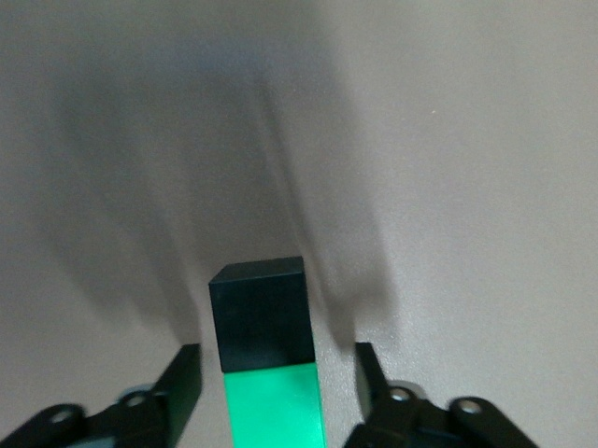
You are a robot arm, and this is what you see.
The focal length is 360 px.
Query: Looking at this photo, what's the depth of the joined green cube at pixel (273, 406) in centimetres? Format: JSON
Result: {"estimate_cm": 12.0}
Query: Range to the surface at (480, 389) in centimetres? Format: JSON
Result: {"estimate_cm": 16.2}
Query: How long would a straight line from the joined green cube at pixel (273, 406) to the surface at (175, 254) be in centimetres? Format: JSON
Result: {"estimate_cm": 7.7}
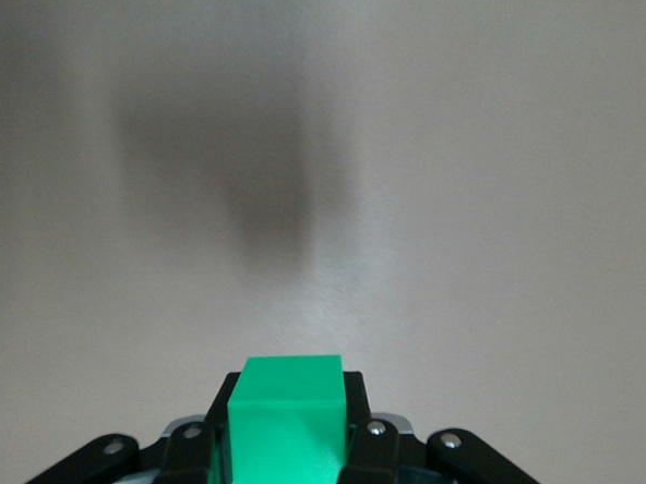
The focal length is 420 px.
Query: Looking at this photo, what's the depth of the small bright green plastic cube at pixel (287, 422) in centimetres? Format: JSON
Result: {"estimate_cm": 12.2}
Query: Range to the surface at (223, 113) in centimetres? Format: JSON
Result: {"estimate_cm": 25.7}
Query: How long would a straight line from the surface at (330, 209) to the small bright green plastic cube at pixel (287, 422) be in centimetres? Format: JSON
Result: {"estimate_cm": 16.4}
